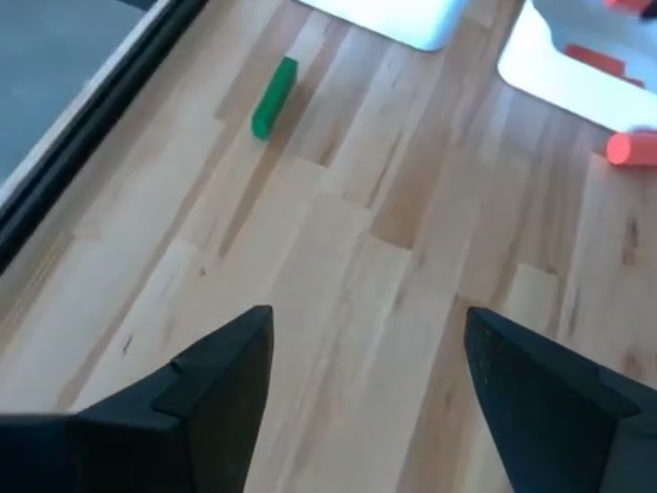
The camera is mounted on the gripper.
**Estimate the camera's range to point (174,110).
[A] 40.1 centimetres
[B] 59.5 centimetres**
A

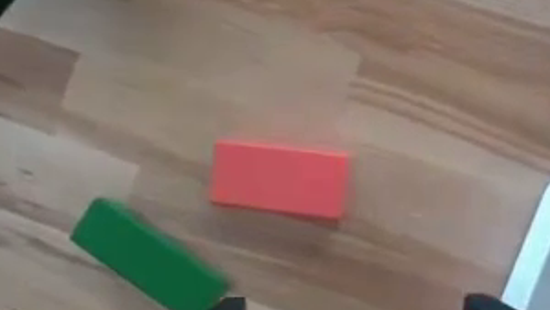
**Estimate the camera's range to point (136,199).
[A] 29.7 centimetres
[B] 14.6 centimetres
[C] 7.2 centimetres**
A

